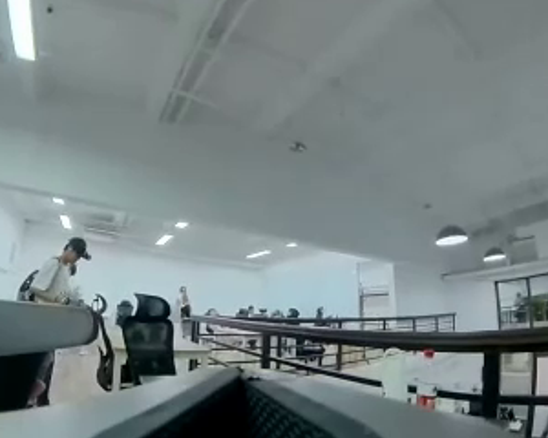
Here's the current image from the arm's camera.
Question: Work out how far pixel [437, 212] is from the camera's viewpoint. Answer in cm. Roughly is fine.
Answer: ~550 centimeters.

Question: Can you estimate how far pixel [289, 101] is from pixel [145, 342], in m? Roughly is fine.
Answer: ~2.97 meters.

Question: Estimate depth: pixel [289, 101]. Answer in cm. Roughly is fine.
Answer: ~323 centimeters.

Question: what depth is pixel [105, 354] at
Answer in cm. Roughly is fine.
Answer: ~187 centimeters.

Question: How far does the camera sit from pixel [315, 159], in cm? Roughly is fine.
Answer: ~435 centimeters.

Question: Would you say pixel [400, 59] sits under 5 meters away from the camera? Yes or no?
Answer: Yes.

